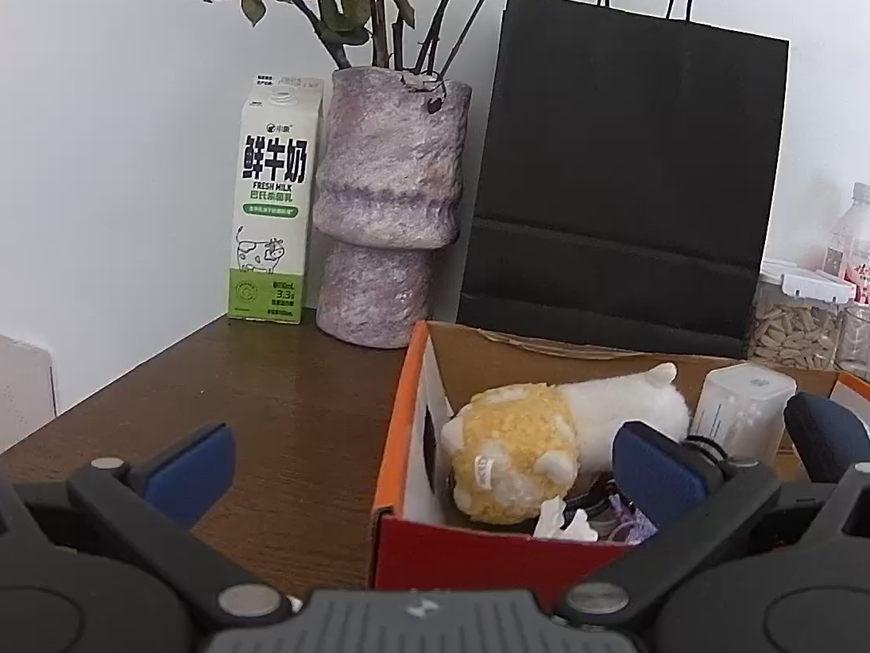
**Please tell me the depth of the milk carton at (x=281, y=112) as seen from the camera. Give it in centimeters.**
Maybe 52 cm.

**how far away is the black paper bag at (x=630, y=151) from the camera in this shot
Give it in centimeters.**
46 cm or so.

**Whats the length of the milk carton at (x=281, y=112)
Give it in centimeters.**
It comes to about 23 cm.

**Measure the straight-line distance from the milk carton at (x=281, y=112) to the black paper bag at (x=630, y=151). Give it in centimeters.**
Roughly 31 cm.

